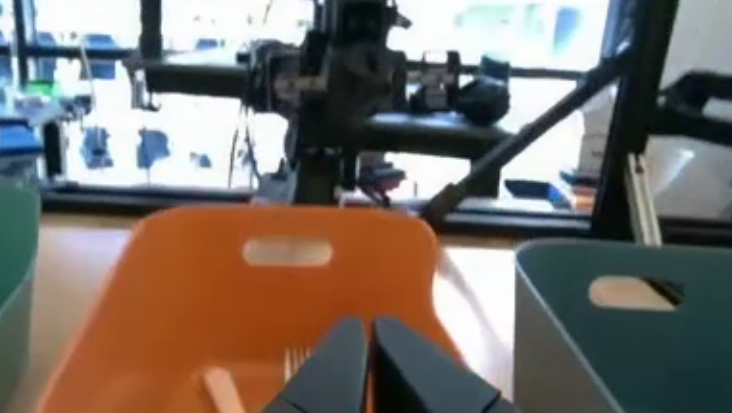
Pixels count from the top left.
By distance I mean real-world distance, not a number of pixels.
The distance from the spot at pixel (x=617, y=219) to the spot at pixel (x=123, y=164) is 239.6 cm.
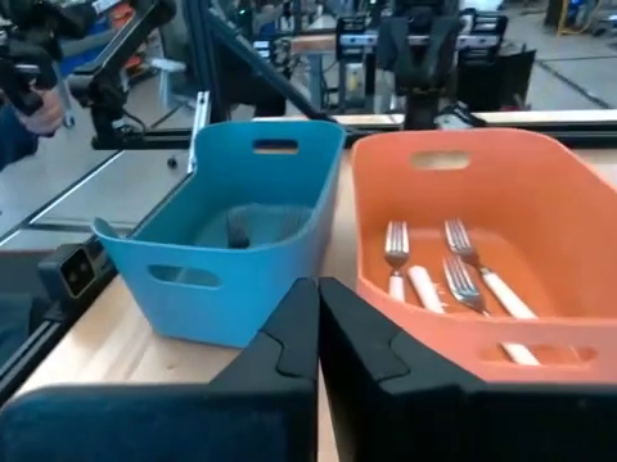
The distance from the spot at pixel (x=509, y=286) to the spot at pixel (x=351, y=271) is 15.0 cm.
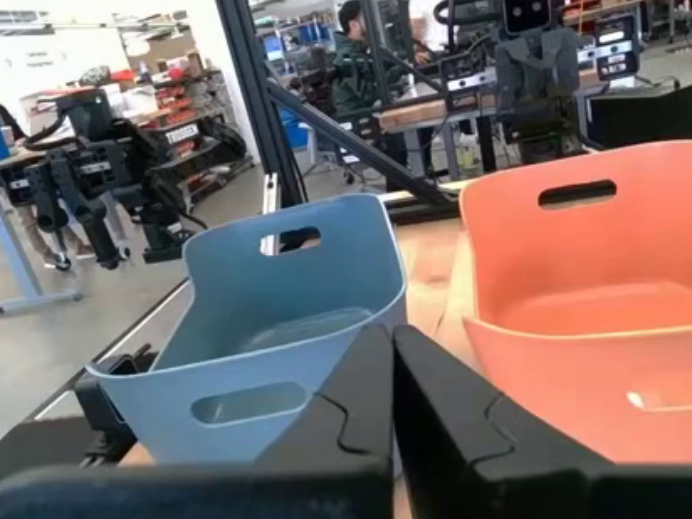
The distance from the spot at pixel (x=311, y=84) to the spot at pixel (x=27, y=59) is 359.5 cm.
